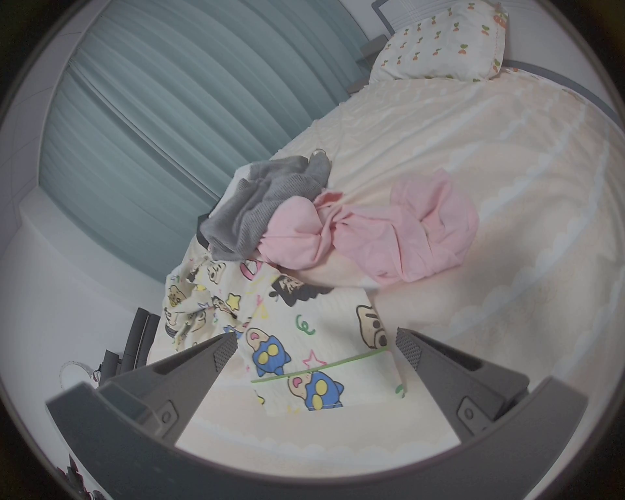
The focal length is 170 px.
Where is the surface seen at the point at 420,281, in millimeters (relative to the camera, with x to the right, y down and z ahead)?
(85, 24, 118)

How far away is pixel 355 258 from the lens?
0.524 ft

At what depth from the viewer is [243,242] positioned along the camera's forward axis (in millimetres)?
205

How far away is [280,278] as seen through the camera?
0.18 meters

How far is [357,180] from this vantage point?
24.1 cm

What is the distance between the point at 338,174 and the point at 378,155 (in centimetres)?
7.9

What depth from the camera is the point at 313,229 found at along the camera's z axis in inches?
7.59

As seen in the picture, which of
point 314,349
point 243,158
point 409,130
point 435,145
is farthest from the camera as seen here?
point 243,158

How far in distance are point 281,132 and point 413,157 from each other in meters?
1.19

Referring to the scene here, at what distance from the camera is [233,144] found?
104.6 cm

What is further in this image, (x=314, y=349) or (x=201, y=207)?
(x=201, y=207)

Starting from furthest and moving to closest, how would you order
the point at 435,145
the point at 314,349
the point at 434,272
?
the point at 435,145 > the point at 314,349 > the point at 434,272

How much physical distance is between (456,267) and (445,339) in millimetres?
54

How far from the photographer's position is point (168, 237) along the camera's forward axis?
1.45 m

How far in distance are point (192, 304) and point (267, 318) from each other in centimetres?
13.6

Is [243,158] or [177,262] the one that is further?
[177,262]

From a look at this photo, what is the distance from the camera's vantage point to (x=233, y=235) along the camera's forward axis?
0.677 feet

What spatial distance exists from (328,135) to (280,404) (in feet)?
2.03

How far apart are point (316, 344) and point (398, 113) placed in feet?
1.55

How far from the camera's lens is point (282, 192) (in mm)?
208

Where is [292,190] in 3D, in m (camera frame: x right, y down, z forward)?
(-0.025, -0.077, 0.208)

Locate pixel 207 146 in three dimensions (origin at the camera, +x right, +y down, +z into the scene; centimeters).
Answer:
(-77.5, -76.9, 100.3)

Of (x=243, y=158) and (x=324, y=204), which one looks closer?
(x=324, y=204)
